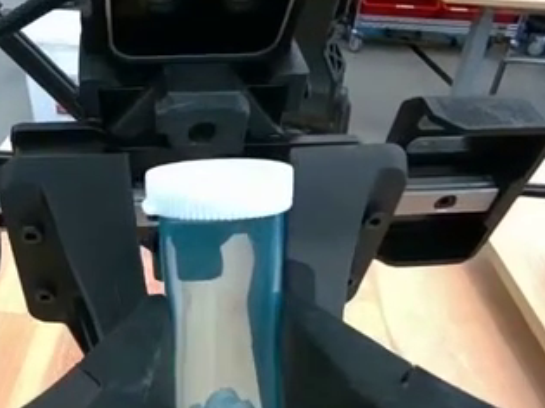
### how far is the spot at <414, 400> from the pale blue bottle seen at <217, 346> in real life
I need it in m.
Close to 0.040m.

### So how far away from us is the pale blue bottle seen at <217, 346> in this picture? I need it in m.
Looks like 0.098m.

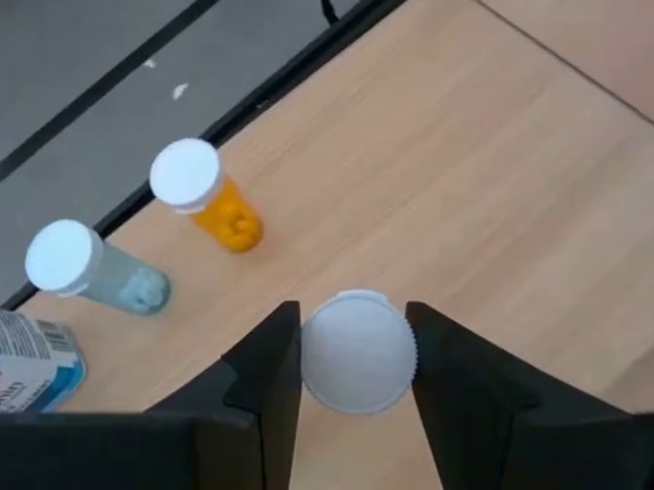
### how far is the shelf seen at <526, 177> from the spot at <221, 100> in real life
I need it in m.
Close to 1.254m.

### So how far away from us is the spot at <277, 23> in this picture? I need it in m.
Looks like 1.372m.

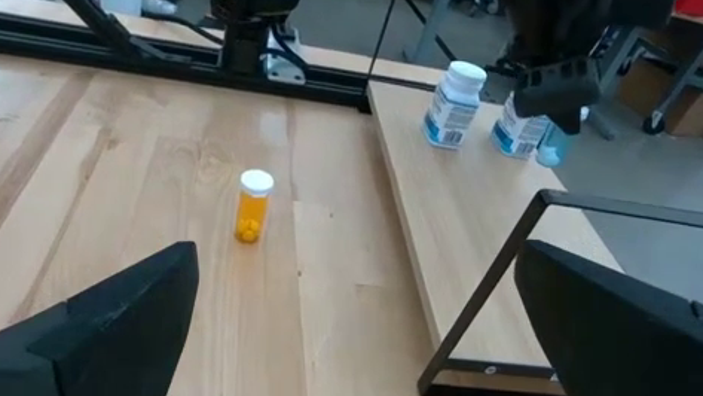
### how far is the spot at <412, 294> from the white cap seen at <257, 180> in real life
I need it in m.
Close to 0.161m.

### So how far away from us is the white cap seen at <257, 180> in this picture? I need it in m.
Looks like 0.376m.

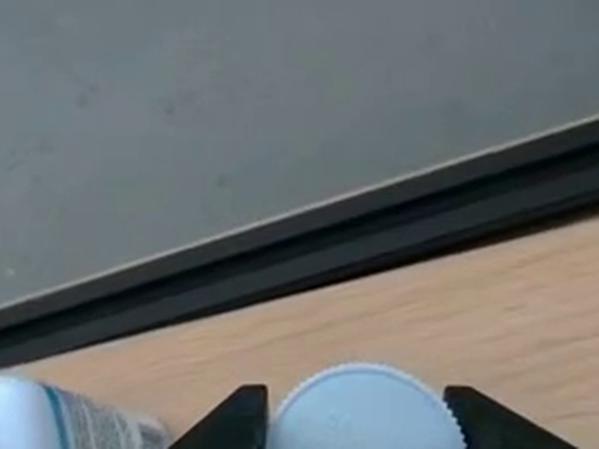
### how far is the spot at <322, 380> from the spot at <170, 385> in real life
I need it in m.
Close to 0.080m.

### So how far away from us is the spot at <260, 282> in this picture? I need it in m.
Looks like 0.179m.

